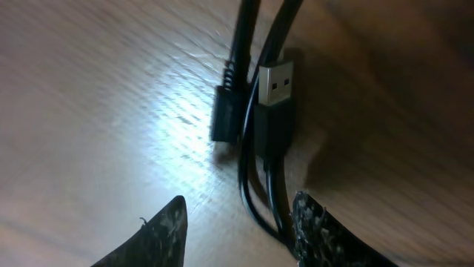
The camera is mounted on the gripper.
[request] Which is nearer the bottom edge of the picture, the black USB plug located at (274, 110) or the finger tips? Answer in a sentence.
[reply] The finger tips are nearer the bottom of the picture than the black USB plug located at (274, 110).
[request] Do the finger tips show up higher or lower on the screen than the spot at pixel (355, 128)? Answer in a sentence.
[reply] In the picture, the finger tips appear lower than the spot at pixel (355, 128).
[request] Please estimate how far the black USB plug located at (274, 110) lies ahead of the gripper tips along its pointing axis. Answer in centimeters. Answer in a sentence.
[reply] Ignoring sideways offset, the black USB plug located at (274, 110) is ahead of the fingertips along the approach axis by 0.7 cm.
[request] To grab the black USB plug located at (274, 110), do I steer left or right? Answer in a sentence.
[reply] The side of the gripper that the black USB plug located at (274, 110) is on is the right.
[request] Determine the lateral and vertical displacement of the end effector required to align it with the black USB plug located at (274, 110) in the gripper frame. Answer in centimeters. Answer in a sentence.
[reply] Aligning the claw with the black USB plug located at (274, 110) in the end effector's frame takes 1.4 cm to the right and 4.3 cm up.
